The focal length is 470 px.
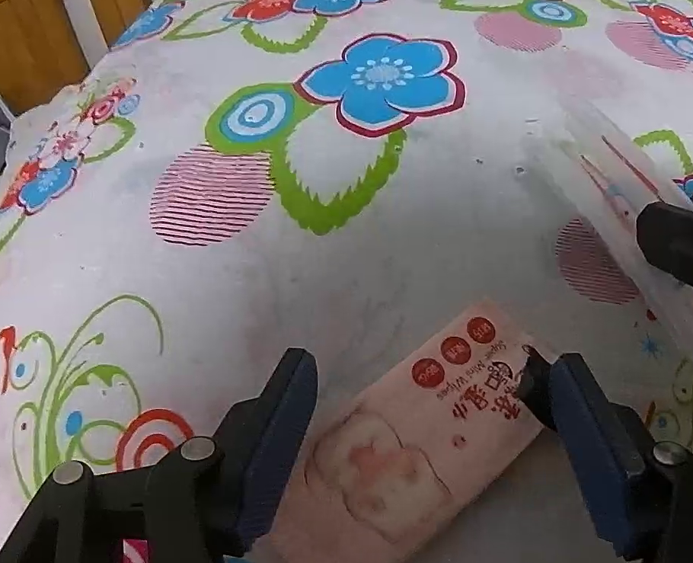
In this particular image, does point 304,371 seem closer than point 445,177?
Yes

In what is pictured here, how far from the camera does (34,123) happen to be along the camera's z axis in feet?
1.526

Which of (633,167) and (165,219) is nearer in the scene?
(633,167)

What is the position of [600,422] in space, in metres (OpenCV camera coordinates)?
(0.047, 0.028, 0.078)

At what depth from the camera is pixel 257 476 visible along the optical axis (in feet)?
0.262

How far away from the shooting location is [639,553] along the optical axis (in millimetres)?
56

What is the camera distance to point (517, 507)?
0.107 m

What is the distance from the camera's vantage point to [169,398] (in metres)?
0.140

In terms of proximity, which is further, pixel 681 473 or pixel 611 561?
pixel 611 561

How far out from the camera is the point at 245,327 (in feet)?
0.492

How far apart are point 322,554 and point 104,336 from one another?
106 mm

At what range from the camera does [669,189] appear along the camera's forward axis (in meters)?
0.116

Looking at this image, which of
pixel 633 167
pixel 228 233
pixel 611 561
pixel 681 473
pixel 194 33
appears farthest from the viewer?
pixel 194 33

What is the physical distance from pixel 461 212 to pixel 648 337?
0.079 m

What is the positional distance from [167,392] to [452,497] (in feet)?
0.298

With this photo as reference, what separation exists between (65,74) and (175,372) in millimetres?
753

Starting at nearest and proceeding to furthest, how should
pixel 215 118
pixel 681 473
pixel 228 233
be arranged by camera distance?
pixel 681 473
pixel 228 233
pixel 215 118

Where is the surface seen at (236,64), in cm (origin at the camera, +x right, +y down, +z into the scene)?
(-6.8, -12.2, 24.5)

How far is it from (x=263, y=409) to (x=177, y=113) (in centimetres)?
18.7

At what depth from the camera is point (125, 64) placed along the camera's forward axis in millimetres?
275

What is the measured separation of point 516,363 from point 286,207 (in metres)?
0.101

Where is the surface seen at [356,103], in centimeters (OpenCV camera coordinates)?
(0.3, -8.3, 20.8)

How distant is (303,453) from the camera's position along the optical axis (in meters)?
0.121
